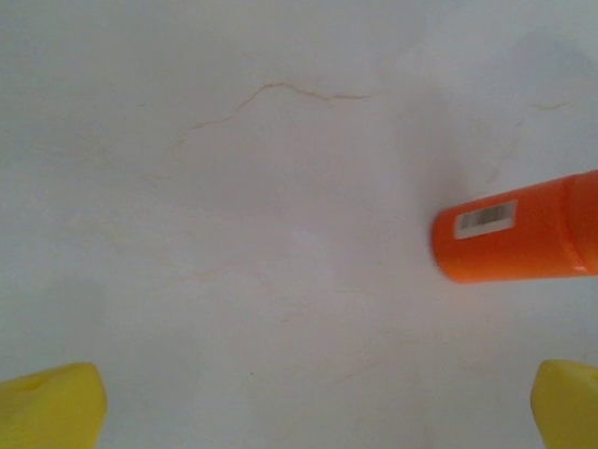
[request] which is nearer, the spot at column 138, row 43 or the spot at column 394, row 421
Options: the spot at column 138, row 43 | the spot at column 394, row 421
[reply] the spot at column 138, row 43
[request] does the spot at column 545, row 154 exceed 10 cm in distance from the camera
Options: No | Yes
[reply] Yes
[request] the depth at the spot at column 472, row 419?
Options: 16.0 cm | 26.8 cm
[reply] 26.8 cm
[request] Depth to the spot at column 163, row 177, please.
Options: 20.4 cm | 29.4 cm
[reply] 20.4 cm
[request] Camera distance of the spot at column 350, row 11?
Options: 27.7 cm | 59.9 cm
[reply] 27.7 cm
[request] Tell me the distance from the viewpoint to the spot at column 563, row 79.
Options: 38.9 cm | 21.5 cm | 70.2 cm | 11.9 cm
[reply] 38.9 cm
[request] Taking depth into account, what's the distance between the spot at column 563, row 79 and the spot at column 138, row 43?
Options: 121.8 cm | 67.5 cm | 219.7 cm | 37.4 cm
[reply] 37.4 cm
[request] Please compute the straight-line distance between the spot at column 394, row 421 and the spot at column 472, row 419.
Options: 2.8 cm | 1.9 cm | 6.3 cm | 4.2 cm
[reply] 6.3 cm
